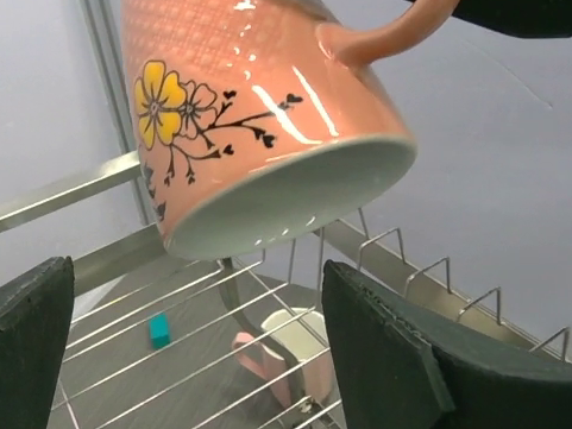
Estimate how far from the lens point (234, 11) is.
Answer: roughly 5.7 inches
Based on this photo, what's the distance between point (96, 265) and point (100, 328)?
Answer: roughly 18.7 inches
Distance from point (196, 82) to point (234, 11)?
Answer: roughly 0.9 inches
